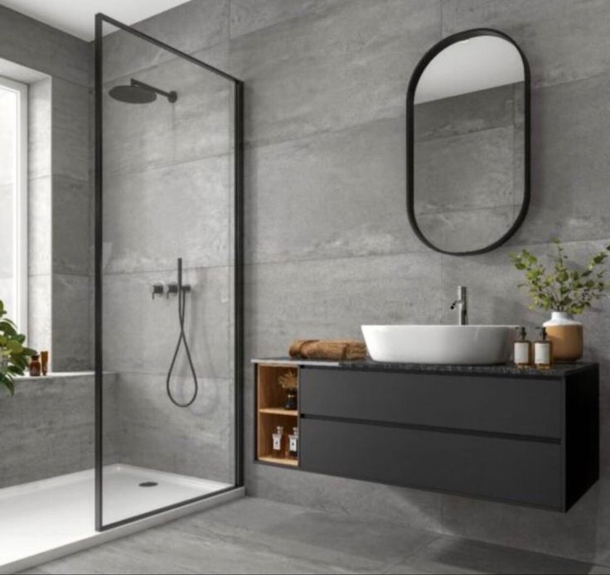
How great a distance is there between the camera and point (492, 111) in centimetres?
272

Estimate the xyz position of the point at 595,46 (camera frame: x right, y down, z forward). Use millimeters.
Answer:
(1110, -920, 2535)

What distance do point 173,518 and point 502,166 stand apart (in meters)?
2.12

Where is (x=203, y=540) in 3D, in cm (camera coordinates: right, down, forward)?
(-42, 106, 277)

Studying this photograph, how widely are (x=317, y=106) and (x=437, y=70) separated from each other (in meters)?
0.64

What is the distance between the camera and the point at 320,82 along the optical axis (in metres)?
3.23

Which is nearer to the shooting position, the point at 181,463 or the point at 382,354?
the point at 382,354

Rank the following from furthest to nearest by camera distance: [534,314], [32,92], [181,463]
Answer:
[32,92] > [181,463] > [534,314]

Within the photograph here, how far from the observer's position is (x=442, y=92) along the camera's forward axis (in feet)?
9.34

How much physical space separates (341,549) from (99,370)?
1.23 metres

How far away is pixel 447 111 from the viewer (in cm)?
283

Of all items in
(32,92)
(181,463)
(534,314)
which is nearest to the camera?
(534,314)

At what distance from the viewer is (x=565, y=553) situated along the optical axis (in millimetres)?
2566

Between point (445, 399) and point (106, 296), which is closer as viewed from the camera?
point (445, 399)

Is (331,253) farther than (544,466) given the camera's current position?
Yes

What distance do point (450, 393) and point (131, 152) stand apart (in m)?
1.71

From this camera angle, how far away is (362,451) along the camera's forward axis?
99.3 inches

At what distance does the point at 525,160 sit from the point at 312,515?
1844 mm

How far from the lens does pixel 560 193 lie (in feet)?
8.53

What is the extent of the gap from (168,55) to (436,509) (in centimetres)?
238

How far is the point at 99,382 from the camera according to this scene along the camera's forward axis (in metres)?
2.77

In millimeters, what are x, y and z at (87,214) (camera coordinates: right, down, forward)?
(-1353, -456, 4125)

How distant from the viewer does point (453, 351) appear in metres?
2.36
